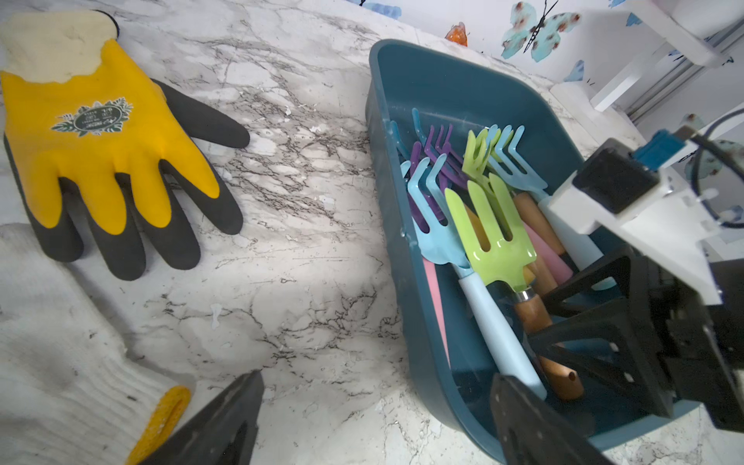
Looking through the wrist camera, the vertical separation between the gripper's forward line and the gardening glove seen at column 99, row 126 is 0.07 m up.
With respect to the fingers, the dark teal storage box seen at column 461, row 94 is located on the right.
For alignment with the gardening glove seen at column 99, row 126, the direction of travel is left.
The approach depth from the fingertips to the gardening glove seen at column 99, row 126 is about 0.13 m.
The forward distance from the fingertips along the approach axis to the dark teal storage box is 0.32 m.
